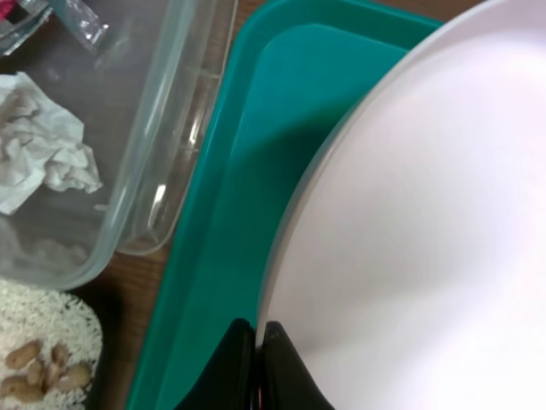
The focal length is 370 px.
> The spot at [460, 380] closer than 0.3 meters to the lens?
yes
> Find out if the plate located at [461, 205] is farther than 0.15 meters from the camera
no
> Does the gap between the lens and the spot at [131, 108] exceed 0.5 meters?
no
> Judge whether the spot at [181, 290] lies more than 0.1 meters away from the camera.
yes
